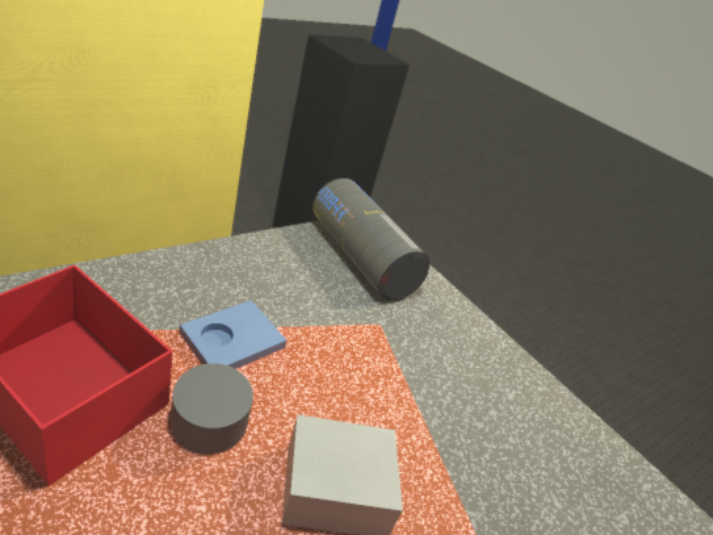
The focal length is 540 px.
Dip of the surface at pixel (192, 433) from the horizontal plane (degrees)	90
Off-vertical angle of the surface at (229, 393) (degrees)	90
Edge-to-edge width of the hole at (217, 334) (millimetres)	23
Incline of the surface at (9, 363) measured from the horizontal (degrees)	0
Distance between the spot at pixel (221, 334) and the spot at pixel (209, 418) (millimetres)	95
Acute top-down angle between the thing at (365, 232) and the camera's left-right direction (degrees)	59
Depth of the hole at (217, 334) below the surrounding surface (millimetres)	7
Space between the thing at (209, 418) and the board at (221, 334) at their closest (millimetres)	9
